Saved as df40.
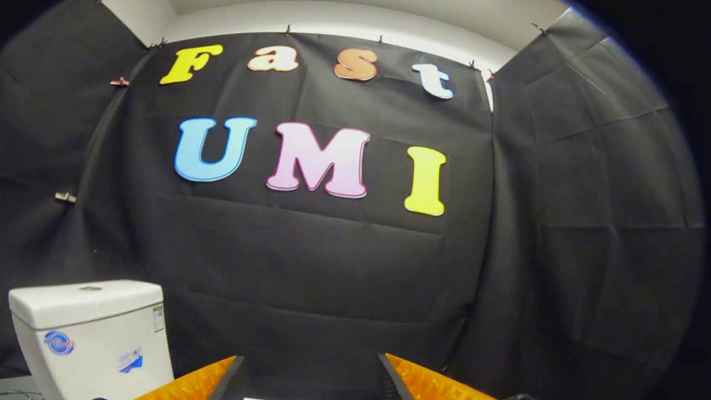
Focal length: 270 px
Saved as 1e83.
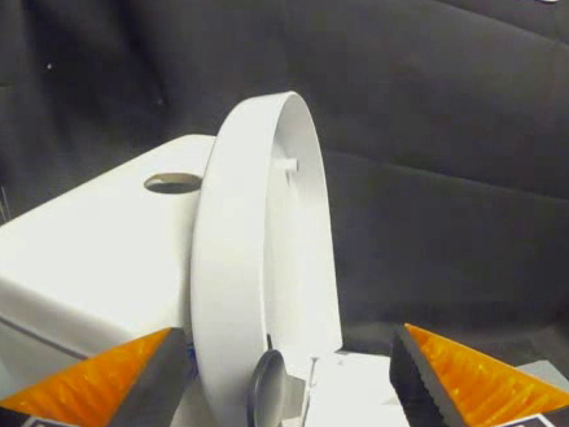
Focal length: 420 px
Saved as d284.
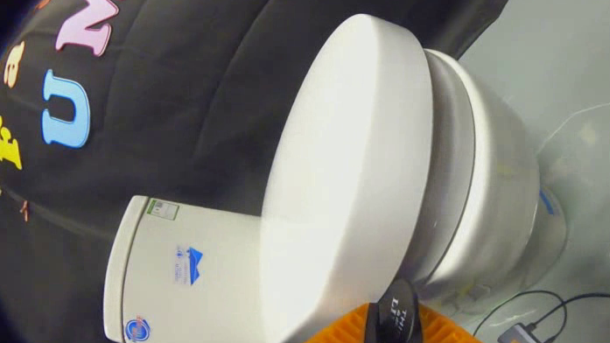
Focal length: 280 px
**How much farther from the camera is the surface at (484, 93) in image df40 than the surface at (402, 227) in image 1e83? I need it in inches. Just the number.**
9.8

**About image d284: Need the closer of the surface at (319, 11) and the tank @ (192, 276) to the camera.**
tank @ (192, 276)

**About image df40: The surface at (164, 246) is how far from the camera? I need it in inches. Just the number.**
32.1

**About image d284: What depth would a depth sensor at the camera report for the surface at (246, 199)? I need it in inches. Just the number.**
46.2

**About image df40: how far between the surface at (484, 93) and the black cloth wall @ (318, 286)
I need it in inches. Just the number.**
54.2

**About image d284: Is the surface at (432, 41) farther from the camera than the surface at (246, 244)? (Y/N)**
Y

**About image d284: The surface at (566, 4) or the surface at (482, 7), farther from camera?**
surface at (482, 7)

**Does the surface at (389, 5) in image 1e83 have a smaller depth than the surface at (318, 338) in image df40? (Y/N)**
Y

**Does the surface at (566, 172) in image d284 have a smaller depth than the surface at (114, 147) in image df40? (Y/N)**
Y

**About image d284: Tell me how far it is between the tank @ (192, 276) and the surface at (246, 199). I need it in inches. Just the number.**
28.7

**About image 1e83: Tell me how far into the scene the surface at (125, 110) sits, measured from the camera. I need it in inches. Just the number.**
36.1

